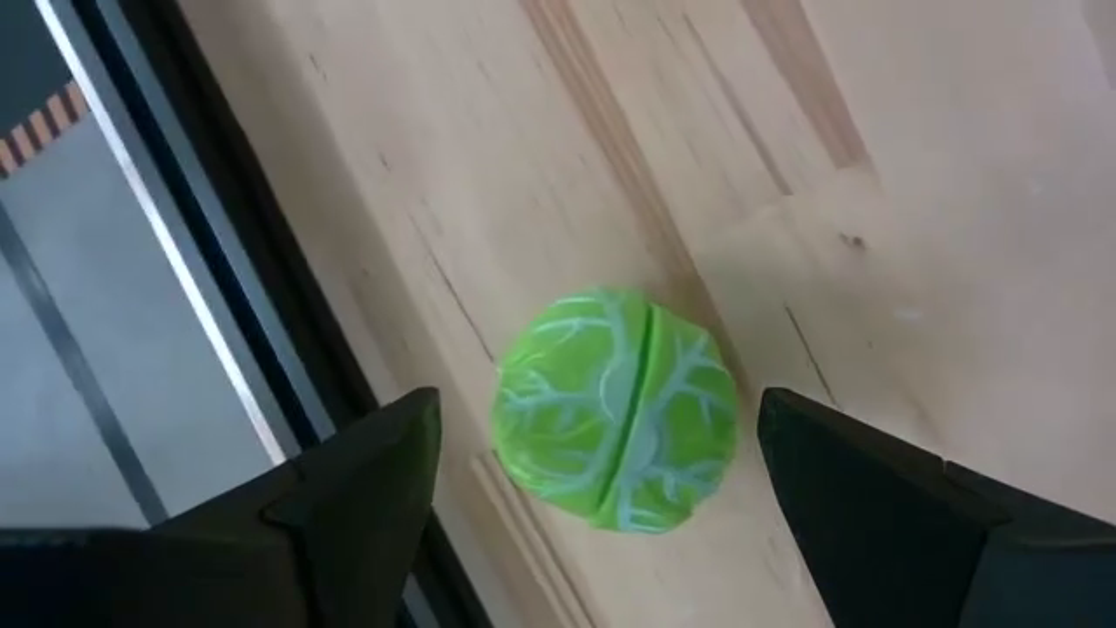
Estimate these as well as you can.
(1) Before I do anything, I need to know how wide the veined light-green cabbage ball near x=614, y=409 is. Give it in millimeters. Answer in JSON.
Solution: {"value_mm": 49}
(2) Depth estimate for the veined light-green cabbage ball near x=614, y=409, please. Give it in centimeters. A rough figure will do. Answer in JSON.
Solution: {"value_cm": 11}
